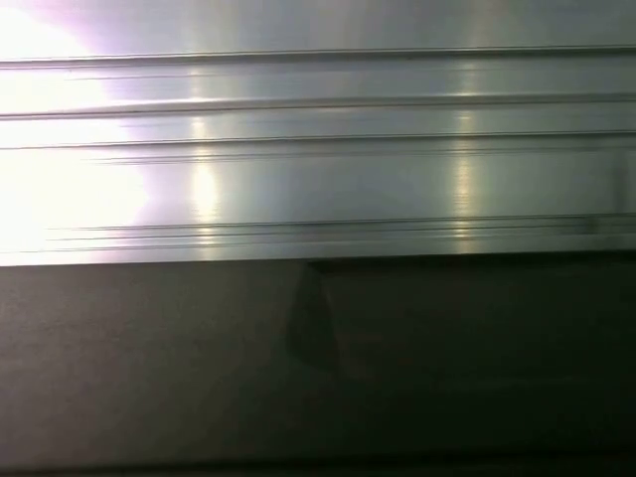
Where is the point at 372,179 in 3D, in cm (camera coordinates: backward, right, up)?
(-20.8, 2.9, 3.4)

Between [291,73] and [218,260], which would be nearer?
[291,73]

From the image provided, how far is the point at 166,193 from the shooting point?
0.702 feet

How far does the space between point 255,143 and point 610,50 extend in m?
0.19

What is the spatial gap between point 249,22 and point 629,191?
0.22m

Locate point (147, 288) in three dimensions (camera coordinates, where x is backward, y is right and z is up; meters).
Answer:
(-0.298, -0.128, -0.034)

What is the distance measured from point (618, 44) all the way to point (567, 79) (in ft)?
0.09

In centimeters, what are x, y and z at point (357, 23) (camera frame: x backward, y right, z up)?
(-19.5, 2.0, 11.0)

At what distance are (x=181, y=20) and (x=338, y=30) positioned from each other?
0.08 metres

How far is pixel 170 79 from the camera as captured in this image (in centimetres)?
19.8

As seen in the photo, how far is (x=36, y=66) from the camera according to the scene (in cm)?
19.9

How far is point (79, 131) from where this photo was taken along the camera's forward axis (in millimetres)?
206

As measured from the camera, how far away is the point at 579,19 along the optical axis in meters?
0.19

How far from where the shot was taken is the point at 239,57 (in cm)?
19.8

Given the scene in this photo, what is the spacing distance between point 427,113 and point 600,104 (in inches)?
3.55

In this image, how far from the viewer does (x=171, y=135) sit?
204 mm

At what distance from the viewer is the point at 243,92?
0.20 metres

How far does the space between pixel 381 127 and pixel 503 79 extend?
0.217 ft

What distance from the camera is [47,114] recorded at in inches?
8.02
